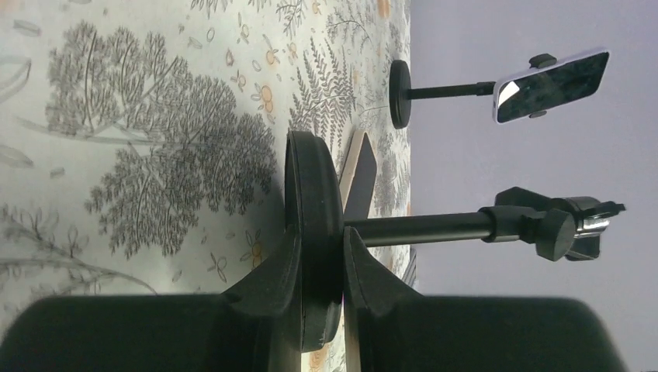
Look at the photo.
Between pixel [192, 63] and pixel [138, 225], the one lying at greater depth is pixel [192, 63].
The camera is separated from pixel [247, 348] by five centimetres.
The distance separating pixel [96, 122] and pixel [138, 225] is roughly four centimetres.
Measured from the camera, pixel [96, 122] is eleven centimetres away.
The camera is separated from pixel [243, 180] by nineteen centimetres.
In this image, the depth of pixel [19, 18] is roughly nine centimetres.
